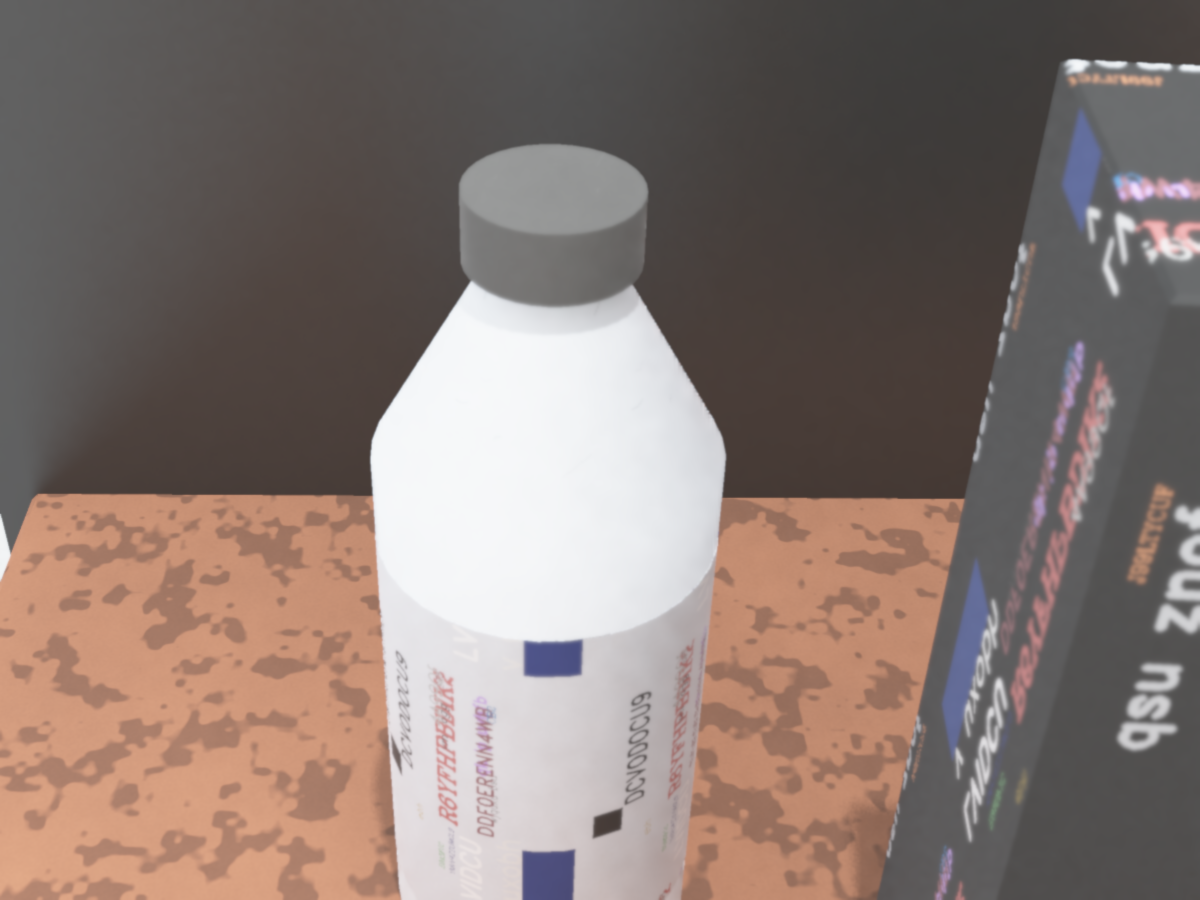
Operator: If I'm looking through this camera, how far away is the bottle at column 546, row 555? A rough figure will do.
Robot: roughly 0.26m
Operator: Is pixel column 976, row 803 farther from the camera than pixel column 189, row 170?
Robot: nope
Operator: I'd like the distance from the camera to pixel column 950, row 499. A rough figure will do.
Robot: roughly 0.47m
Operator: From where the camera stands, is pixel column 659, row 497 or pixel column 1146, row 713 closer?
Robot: pixel column 1146, row 713
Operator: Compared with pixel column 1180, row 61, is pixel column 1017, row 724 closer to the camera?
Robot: yep
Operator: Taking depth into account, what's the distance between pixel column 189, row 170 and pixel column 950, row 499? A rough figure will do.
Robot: roughly 0.23m
